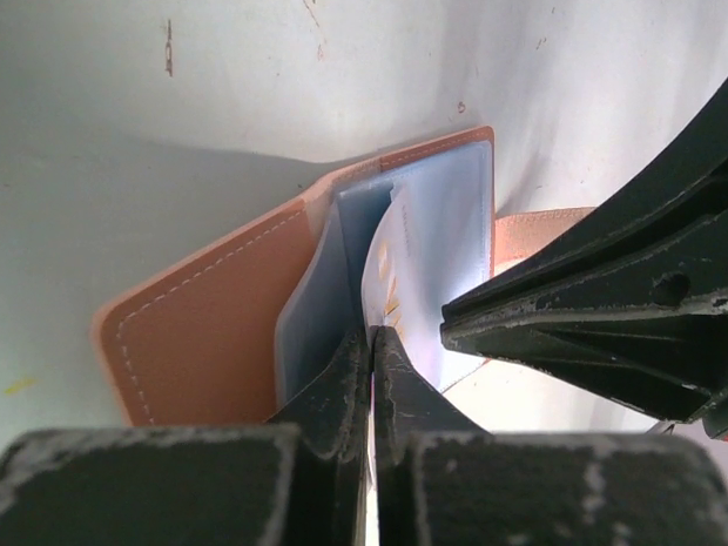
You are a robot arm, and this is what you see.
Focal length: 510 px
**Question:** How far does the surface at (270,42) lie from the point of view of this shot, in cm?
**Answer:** Roughly 12cm.

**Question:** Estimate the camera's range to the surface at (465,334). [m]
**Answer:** Roughly 0.16m.

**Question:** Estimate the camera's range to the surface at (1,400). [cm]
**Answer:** Roughly 10cm.

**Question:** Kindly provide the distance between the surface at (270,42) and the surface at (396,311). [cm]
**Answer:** Roughly 9cm.

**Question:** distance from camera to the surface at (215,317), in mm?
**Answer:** Roughly 127mm.

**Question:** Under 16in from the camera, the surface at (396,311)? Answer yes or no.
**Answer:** Yes.

